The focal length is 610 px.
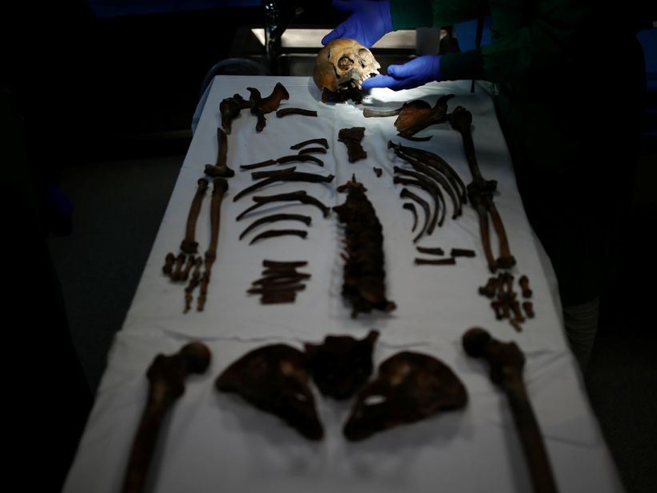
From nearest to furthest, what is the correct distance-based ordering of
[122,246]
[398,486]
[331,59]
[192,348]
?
[398,486], [192,348], [331,59], [122,246]

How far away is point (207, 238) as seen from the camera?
10.1ft

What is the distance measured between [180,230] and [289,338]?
0.95m

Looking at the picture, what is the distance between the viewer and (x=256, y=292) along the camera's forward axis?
2745mm

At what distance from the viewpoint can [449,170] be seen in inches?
137

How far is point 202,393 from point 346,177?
5.36 ft

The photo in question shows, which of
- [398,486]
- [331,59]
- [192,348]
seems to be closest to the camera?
[398,486]

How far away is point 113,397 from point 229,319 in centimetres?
55

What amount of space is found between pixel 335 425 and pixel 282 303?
26.3 inches

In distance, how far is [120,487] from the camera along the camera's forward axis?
2.05 metres

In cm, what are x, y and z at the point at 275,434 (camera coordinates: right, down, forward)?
(-19, 67, 218)

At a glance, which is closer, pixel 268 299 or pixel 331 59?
pixel 268 299

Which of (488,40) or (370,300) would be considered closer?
(370,300)

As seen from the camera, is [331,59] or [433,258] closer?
[433,258]

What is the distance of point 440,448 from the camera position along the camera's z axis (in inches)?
83.6

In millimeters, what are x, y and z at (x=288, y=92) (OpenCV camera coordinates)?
(-286, -1099, 4407)

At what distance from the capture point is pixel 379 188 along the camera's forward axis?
3.43 metres

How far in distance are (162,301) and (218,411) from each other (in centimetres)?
66

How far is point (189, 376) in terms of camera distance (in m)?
2.40

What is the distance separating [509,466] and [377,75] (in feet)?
9.27

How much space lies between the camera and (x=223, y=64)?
490 cm

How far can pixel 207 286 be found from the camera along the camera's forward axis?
2773mm

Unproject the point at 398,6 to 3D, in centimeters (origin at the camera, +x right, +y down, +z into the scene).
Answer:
(49, -168, 429)
